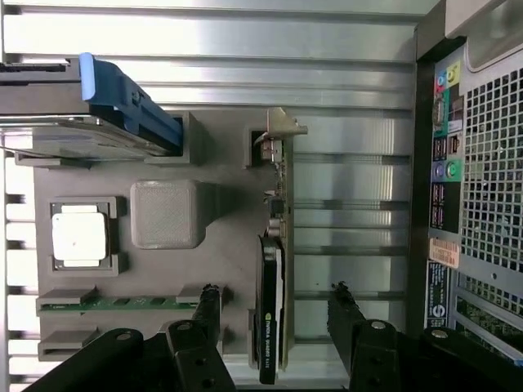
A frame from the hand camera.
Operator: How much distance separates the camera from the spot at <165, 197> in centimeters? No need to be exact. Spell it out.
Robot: Thirteen centimetres
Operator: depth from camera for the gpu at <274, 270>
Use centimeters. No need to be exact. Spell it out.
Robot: Twenty centimetres
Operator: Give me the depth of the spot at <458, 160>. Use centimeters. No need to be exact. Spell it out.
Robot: Twenty-two centimetres
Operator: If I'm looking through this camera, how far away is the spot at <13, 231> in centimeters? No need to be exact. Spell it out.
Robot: Twenty-eight centimetres
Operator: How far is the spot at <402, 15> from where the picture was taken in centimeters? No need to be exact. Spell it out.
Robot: Twenty-seven centimetres
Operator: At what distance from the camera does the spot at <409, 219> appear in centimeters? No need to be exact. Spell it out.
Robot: Twenty-six centimetres
